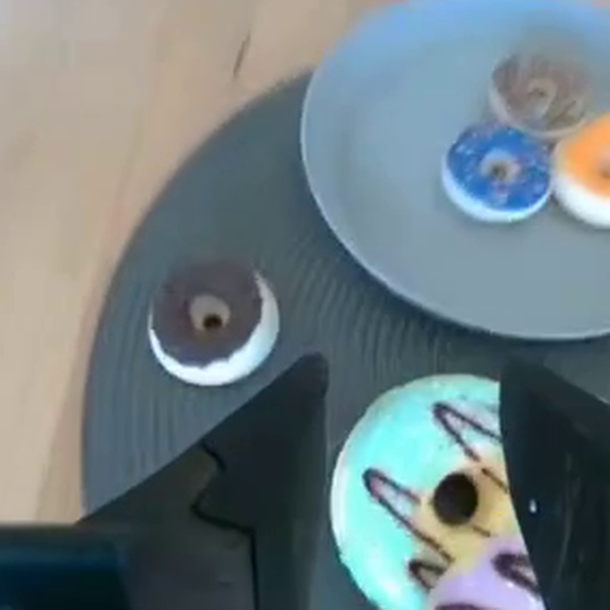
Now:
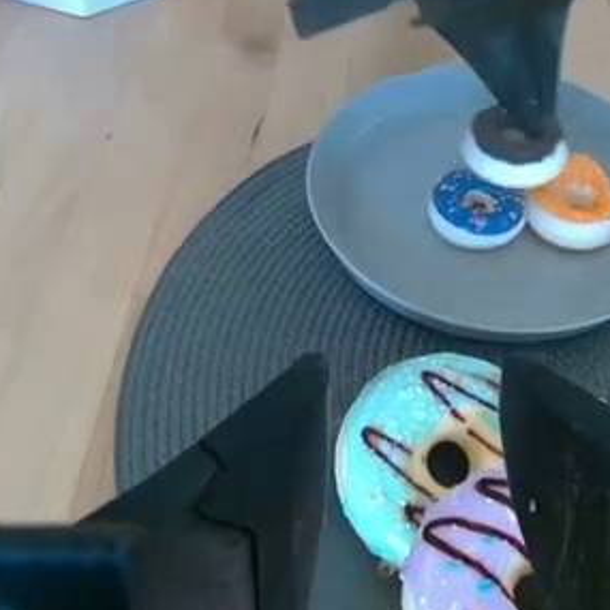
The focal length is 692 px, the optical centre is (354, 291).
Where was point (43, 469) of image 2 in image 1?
[0, 482]
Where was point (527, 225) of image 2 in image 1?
[552, 198]
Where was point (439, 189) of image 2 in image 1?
[455, 150]
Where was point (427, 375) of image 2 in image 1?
[439, 408]
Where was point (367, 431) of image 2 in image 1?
[369, 473]
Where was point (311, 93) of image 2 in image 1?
[306, 6]
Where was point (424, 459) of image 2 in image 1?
[431, 500]
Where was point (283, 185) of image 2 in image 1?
[273, 132]
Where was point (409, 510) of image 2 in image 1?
[414, 565]
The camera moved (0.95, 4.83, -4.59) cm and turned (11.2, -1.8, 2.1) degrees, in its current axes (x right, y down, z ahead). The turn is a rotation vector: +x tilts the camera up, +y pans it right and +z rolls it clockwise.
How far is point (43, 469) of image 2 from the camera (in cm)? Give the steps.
Match in image 1: (0, 482)
Lens distortion: small
Corrected for the turn = (0, 482) rotated by (-11.2, 1.8, -2.1) degrees = (11, 647)
Parallax in y = 647 − 469 = 178 px
Pixels from centre = 647 − 291 = 356 px
Depth = (focal length × move down − pixels from centre × move ahead) / parallax = (692 × 4.83 − 356 × (-4.59)) / 178 = (3342.36 − (-1634.04)) / 178 = 4976.4 / 178 = 28.0 cm
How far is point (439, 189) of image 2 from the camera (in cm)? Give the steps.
Match in image 1: (455, 150)
Lens distortion: small
Corrected for the turn = (455, 150) rotated by (-11.2, 1.8, -2.1) degrees = (472, 283)
Parallax in y = 283 − 189 = 94 px
Pixels from centre = 283 − 291 = -8 px
Depth = (focal length × move down − pixels from centre × move ahead) / parallax = (692 × 4.83 − (-8) × (-4.59)) / 94 = (3342.36 − 36.72) / 94 = 3305.64 / 94 = 35.2 cm
